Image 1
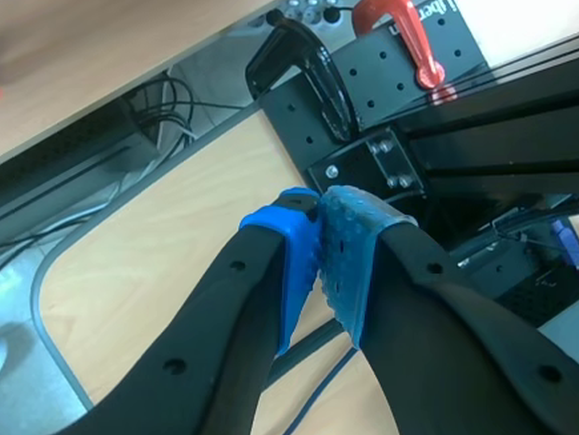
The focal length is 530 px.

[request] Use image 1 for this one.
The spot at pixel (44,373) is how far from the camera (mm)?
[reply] 1121 millimeters.
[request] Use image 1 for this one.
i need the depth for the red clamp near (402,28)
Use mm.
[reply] 426 millimeters.
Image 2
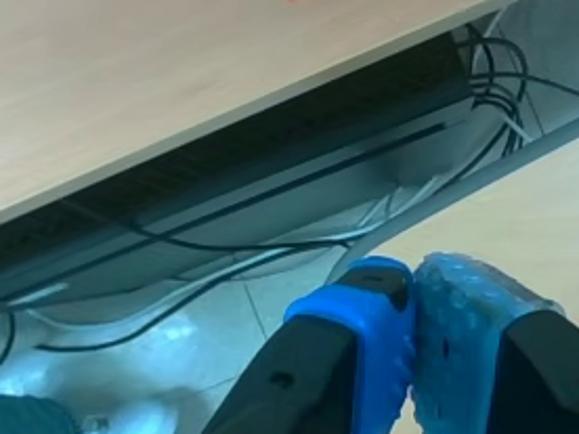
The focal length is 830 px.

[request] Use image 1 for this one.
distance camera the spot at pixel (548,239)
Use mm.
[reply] 439 millimeters.
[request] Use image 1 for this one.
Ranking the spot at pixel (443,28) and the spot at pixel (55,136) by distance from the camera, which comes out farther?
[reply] The spot at pixel (55,136).
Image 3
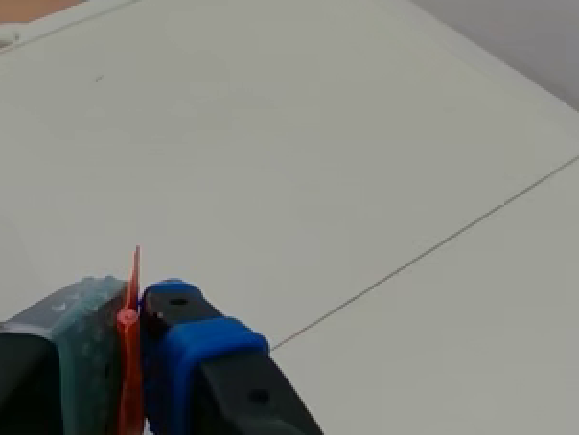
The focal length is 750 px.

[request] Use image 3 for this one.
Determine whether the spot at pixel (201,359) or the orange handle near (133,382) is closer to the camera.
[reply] The spot at pixel (201,359).
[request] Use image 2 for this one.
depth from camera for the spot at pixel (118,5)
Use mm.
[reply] 430 millimeters.
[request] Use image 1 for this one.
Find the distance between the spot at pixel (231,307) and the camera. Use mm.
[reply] 82 millimeters.
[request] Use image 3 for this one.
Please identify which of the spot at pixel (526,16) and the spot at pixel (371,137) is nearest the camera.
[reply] The spot at pixel (371,137).
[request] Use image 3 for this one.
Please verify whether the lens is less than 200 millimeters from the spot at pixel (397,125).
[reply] No.
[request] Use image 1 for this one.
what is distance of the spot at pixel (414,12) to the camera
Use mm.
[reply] 417 millimeters.
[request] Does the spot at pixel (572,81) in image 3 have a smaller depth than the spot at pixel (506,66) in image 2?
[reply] Yes.
